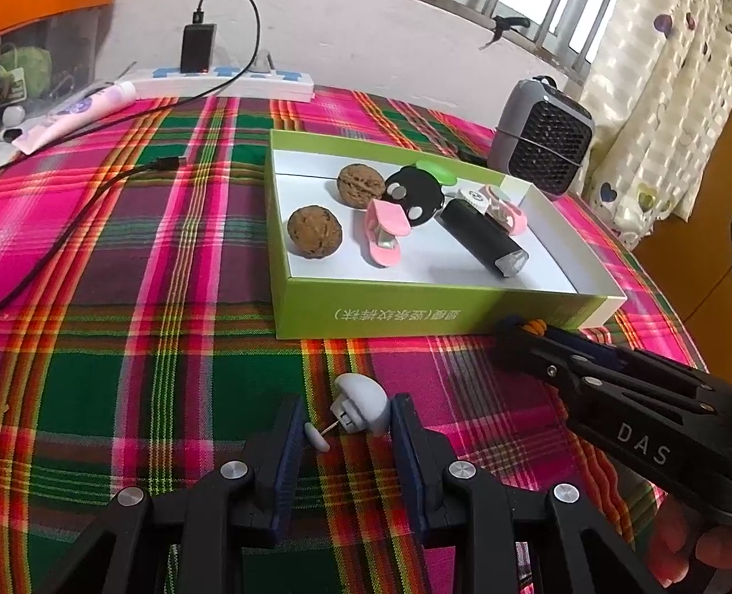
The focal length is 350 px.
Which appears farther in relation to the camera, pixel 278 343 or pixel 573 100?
pixel 573 100

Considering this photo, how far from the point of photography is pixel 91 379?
103 millimetres

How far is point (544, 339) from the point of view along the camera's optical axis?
14.5 cm

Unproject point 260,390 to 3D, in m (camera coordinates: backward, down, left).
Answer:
(-0.126, 0.036, 0.040)

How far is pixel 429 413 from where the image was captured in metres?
0.140

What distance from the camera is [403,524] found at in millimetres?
104

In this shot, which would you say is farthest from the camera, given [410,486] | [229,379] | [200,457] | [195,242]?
[195,242]

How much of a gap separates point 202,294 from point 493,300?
13.5 centimetres

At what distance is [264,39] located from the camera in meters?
0.433

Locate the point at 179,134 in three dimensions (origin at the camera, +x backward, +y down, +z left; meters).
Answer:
(-0.249, -0.144, 0.160)

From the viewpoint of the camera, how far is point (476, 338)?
178mm

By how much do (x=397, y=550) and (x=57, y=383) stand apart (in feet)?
0.477

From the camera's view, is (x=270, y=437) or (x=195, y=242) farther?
(x=195, y=242)

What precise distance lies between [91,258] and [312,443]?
146mm

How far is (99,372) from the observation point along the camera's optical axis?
0.106 metres

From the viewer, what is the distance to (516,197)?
0.989 feet

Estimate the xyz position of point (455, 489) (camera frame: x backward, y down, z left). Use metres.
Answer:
(-0.070, 0.044, -0.021)

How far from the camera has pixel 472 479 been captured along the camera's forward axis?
72 millimetres

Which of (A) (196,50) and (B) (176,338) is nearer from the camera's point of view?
(B) (176,338)

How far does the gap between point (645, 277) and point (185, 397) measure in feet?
1.712

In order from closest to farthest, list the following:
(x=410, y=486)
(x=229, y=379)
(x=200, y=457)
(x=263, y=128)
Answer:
(x=410, y=486)
(x=200, y=457)
(x=229, y=379)
(x=263, y=128)

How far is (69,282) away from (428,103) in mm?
645

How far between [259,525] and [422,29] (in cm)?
67.8
